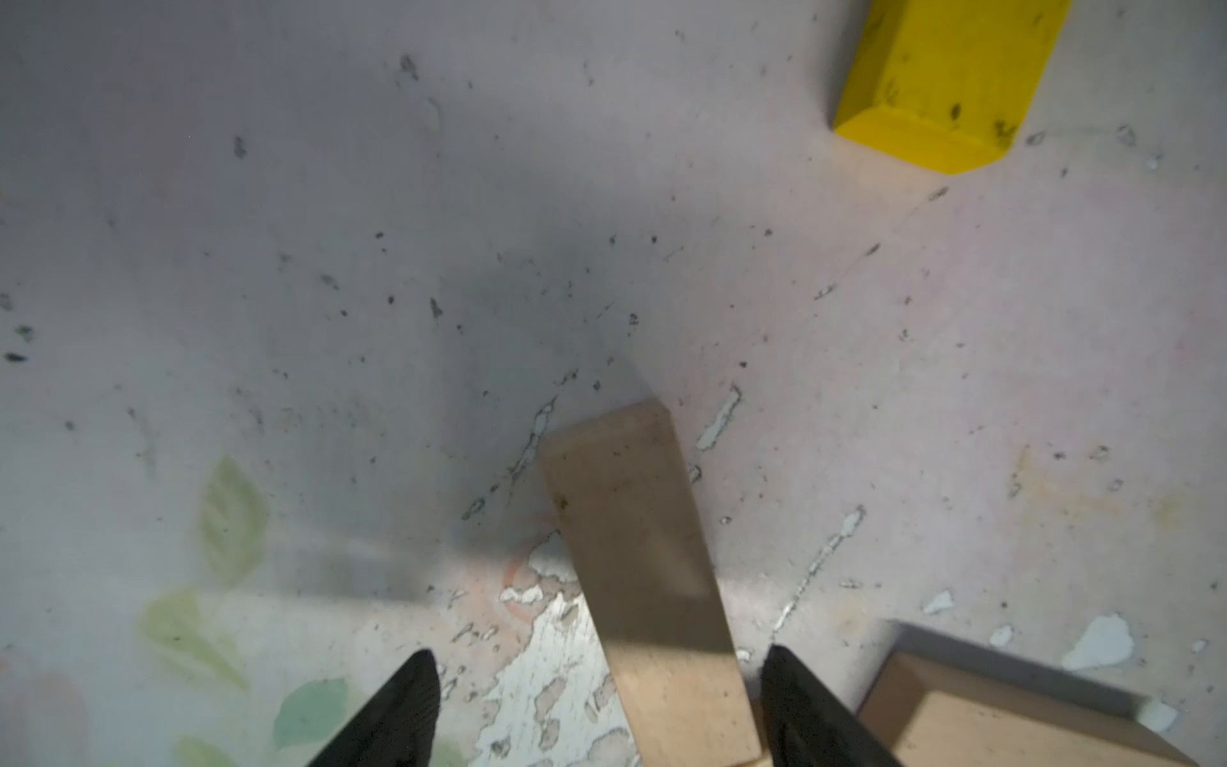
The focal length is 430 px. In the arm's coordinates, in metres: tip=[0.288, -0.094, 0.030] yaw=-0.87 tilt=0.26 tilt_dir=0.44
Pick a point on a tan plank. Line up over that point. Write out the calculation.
Tan plank: at (645, 583)
Spot straight below the gripper: (599, 645)
Gap right in the picture ≈ 0.011 m
Gap up in the picture ≈ 0.014 m
Picture right, in the arm's axes = (cos(yaw), sin(yaw)) = (cos(-0.87), sin(-0.87)) = (0.645, -0.764)
Picture up, in the arm's axes = (-sin(yaw), cos(yaw)) = (0.764, 0.645)
Move = gap right * picture right + gap up * picture up = 0.011 * (0.645, -0.764) + 0.014 * (0.764, 0.645) = (0.018, 0.001) m
Target = tip + move = (0.288, -0.094) + (0.018, 0.001) = (0.306, -0.093) m
Length of the move = sqrt(0.018^2 + 0.001^2) = 0.018 m
Lined up already (within 0.02 m)? 0.018 < 0.02, so yes
